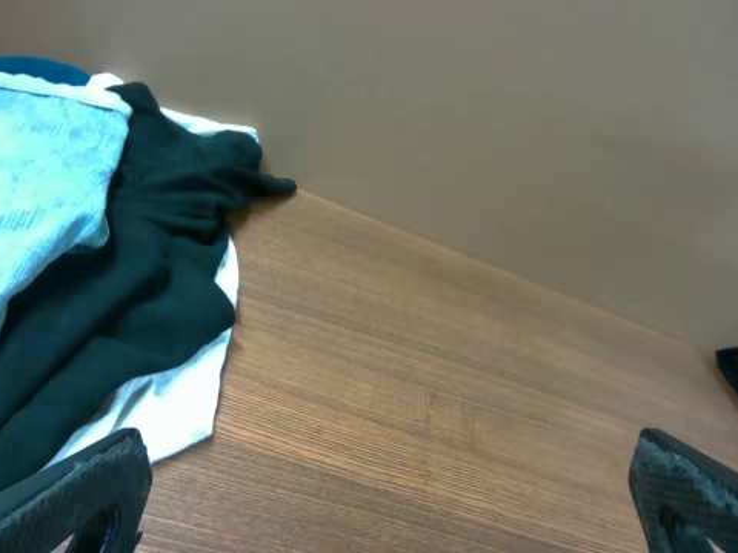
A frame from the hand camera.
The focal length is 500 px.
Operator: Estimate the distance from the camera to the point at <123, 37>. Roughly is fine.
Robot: 0.55 m
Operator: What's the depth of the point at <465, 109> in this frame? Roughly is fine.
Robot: 0.54 m
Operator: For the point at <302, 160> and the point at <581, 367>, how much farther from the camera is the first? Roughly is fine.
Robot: 0.09 m
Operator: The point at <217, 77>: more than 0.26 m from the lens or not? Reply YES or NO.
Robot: YES
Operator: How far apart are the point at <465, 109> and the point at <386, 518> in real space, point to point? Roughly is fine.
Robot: 0.42 m
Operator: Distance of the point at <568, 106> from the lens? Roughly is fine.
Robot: 0.53 m
